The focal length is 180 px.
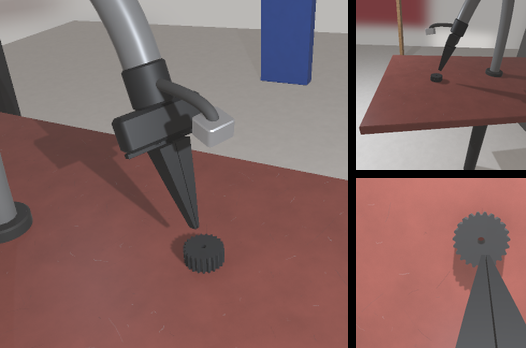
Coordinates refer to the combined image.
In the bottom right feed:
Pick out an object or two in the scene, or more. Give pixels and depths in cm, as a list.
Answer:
- gear (481, 230): 16.7 cm

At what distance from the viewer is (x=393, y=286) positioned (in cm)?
23.2

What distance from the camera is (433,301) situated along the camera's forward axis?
0.23 m

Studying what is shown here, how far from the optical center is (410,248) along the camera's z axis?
213 millimetres

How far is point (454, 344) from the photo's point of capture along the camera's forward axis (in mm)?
239

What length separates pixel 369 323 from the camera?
0.26 meters

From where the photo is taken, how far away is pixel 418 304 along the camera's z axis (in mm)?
233
